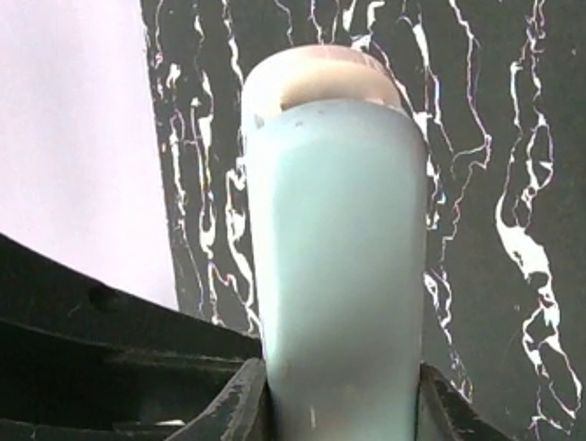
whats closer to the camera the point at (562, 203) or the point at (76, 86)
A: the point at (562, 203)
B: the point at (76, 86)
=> A
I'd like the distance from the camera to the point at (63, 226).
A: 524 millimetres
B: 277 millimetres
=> A
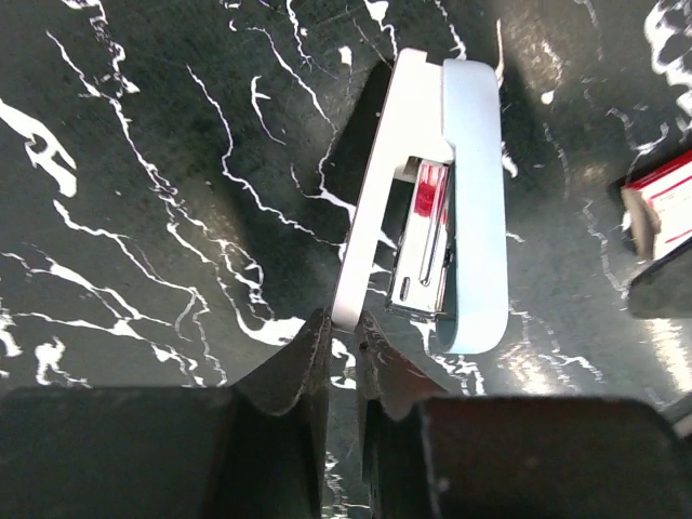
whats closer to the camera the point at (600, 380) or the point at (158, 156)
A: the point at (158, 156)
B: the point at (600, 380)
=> A
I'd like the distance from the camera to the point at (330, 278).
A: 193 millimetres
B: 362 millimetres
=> A
